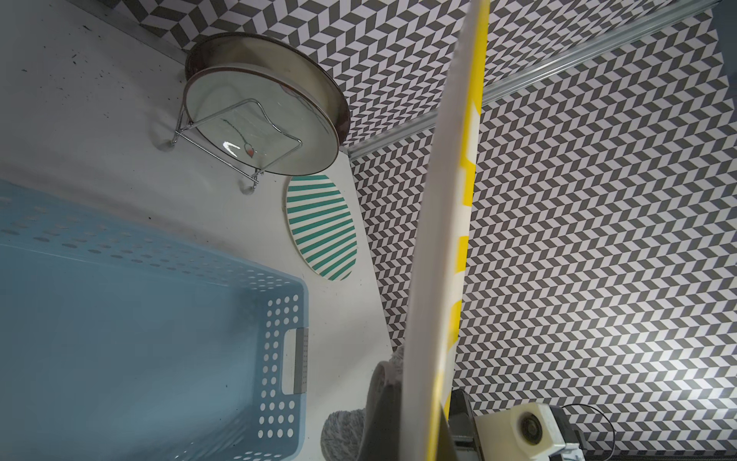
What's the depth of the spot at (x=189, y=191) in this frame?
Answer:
36.7cm
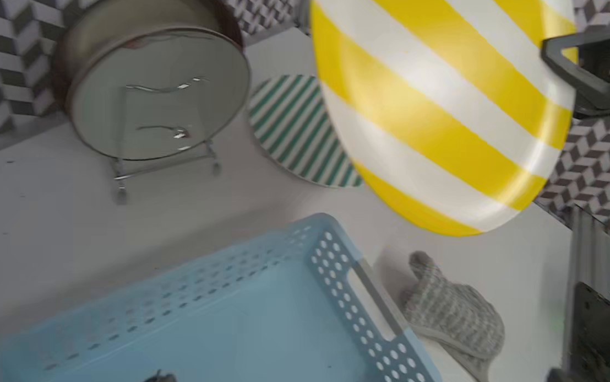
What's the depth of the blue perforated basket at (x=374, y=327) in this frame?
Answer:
40.4cm
